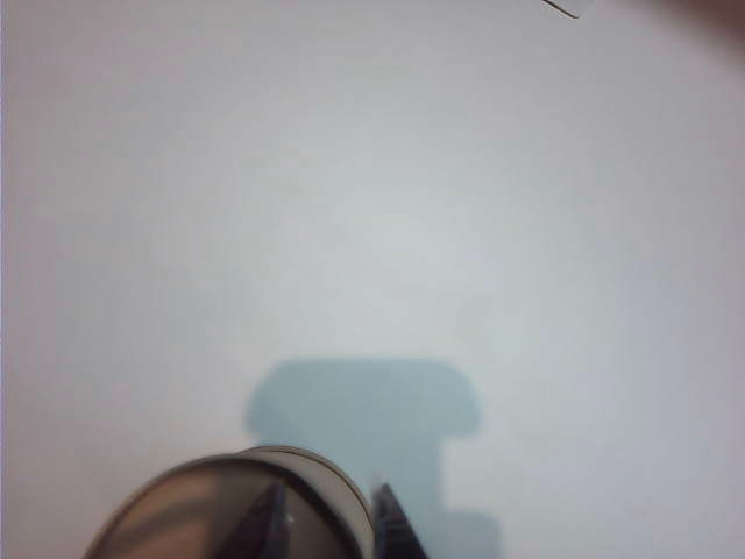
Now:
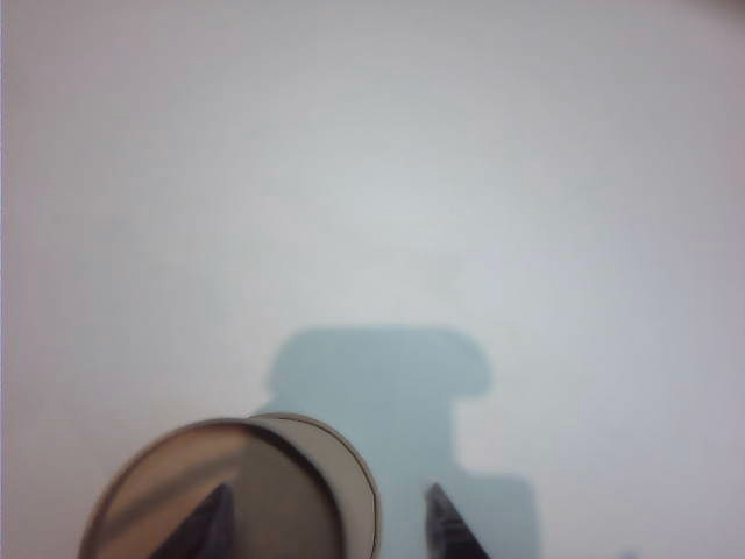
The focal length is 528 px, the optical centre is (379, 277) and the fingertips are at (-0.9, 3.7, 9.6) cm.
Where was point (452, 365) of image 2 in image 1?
[448, 403]
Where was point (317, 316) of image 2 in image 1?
[319, 342]
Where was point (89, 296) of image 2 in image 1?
[92, 298]
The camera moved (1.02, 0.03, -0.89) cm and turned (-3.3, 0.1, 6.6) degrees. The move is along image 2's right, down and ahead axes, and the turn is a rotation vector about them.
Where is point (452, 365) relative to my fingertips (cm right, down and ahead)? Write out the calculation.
Same point in image 1: (448, 403)
Lens distortion: small
Without the rotation = (448, 403) rotated by (3.3, -0.1, -6.6) degrees = (458, 363)
Disparity in x = 458 - 452 = 6 px, too small to triangulate
Estimated depth ≈ 21.7 cm
Right of the camera = (x - centre x) × depth / focal length = (452 - 379) × 21.7 / 528 = 3.0 cm
Down from the camera = (y - centre y) × depth / focal length = (365 - 277) × 21.7 / 528 = 3.6 cm
Offset = (right, down, depth) - fingertips = (3.0, 3.6, 21.7) - (-0.9, 3.7, 9.6) = (3.9, -0.1, 12.1) cm
Between the fingers? no
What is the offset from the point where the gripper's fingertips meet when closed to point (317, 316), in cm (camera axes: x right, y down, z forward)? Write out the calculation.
Same point in image 1: (319, 342)
Lens distortion: small
Without the rotation = (319, 342) rotated by (3.3, -0.1, -6.6) degrees = (324, 318)
Disparity in x = 324 - 317 = 7 px, too small to triangulate
Estimated depth ≈ 22.1 cm
Right of the camera = (x - centre x) × depth / focal length = (317 - 379) × 22.1 / 528 = -2.6 cm
Down from the camera = (y - centre y) × depth / focal length = (316 - 277) × 22.1 / 528 = 1.6 cm
Offset = (right, down, depth) - fingertips = (-2.6, 1.6, 22.1) - (-0.9, 3.7, 9.6) = (-1.7, -2.1, 12.5) cm
Between the fingers? no
